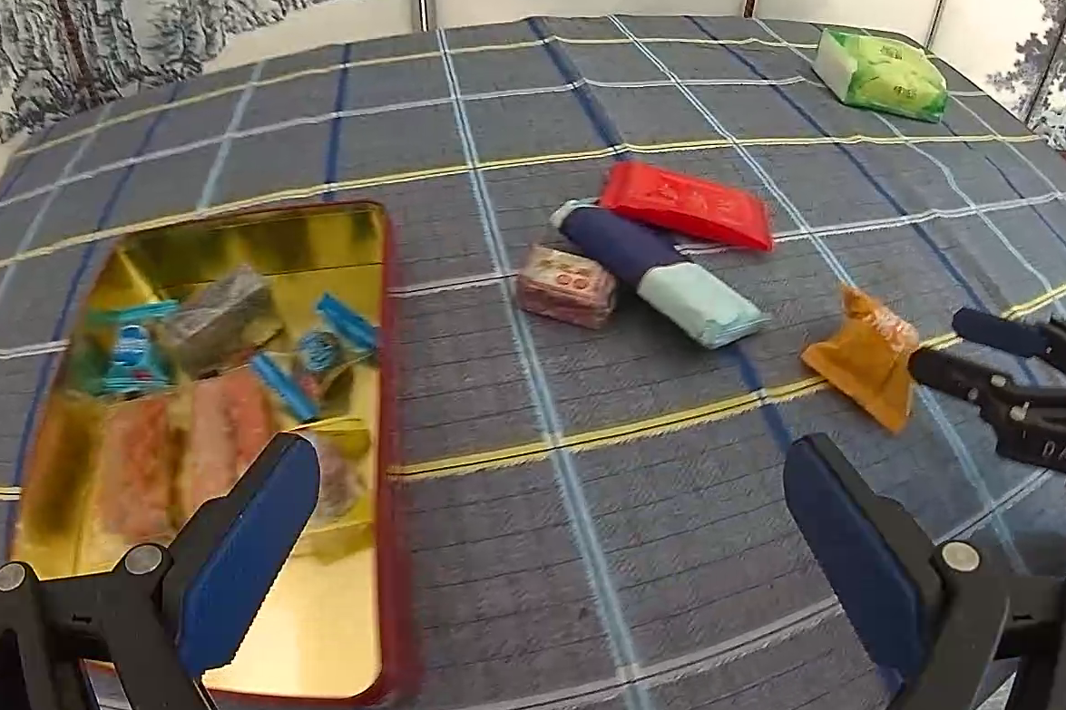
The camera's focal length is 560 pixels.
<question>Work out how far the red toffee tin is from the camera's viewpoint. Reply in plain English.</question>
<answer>In camera coordinates, the red toffee tin has a depth of 0.186 m.</answer>
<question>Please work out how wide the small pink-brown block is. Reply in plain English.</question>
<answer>Side to side, the width of the small pink-brown block is about 0.035 m.</answer>
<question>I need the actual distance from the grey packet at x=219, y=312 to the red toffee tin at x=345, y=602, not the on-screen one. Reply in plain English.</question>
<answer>The grey packet and the red toffee tin are 0.149 m apart.</answer>
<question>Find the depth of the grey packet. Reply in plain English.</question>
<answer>Relative to the camera, the grey packet sits at a depth of 0.239 m.</answer>
